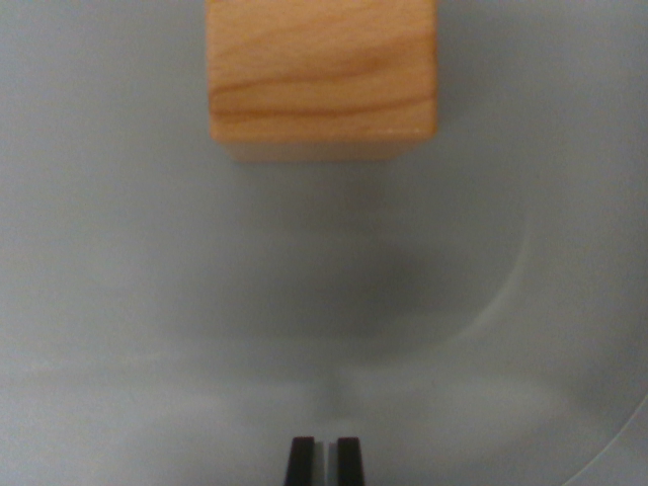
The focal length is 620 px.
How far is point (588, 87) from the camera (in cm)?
16.7
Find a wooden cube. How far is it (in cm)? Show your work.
Location: (322, 71)
Edge pixels: (208, 80), (437, 80)
Size in the image = 437 - 208 = 229 px
Physical size ≈ 4.4 cm
Depth = focal length × physical size / size in the image = 620 × 4.4 / 229 = 11.9 cm
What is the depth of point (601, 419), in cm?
17.6
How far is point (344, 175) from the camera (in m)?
0.16
